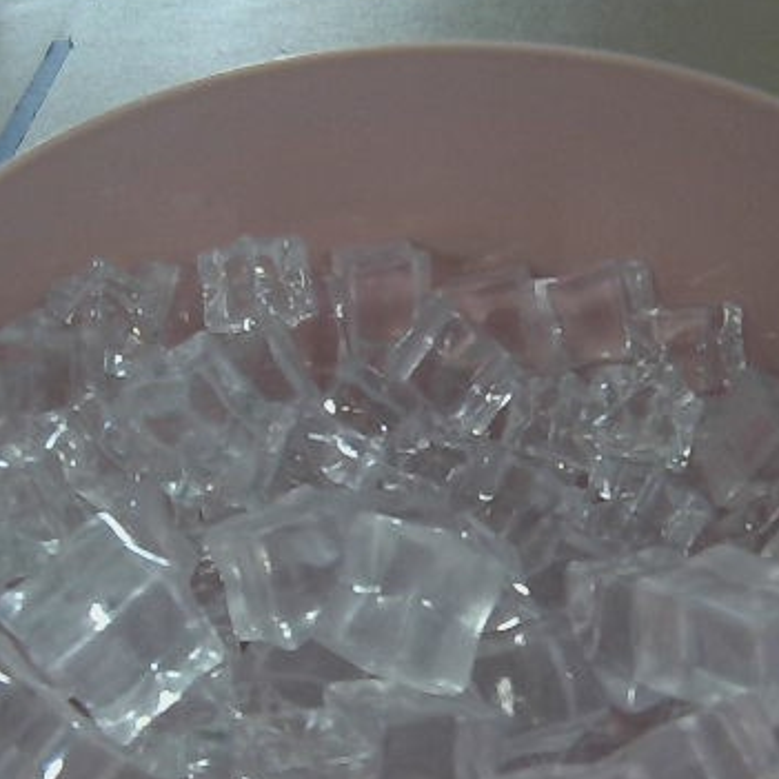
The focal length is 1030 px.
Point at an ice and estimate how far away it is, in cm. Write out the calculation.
Pixel: (409, 604)
Endpoints: (386, 676), (436, 529)
Span in pixels = √((436 - 386)² + (676 - 529)²) = 155 px
Physical span ≈ 2.6 cm
Distance from the camera = focal length × physical span / span in pixels = 1030 × 2.6 / 155 = 17.3 cm
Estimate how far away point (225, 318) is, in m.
0.228
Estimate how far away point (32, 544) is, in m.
0.169
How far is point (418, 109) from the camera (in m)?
0.236
